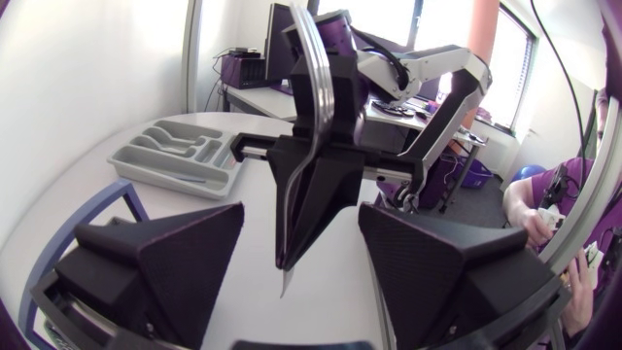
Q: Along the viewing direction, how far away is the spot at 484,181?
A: The camera sees the spot at 484,181 at a depth of 211.3 cm.
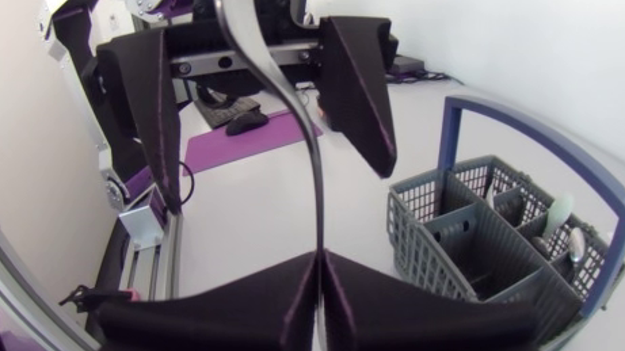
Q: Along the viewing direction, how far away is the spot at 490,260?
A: The camera sees the spot at 490,260 at a depth of 26.2 cm.
